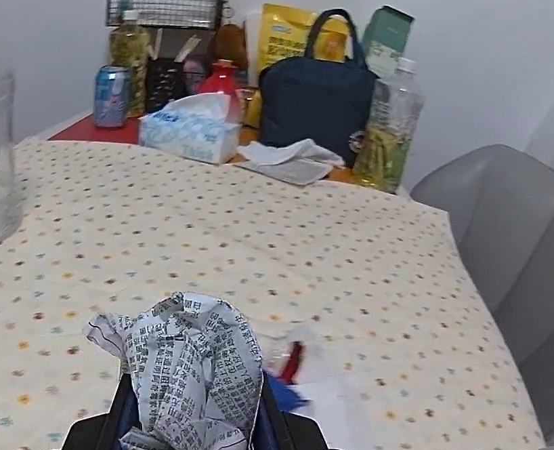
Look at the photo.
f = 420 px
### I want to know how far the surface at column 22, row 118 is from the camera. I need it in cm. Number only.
102.9

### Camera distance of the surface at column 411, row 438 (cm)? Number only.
25.7

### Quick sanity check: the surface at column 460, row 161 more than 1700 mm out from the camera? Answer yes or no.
no

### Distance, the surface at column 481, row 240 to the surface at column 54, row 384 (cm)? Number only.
70.5

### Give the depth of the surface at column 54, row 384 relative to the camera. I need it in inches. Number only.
8.7

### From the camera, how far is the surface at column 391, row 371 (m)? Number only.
0.315

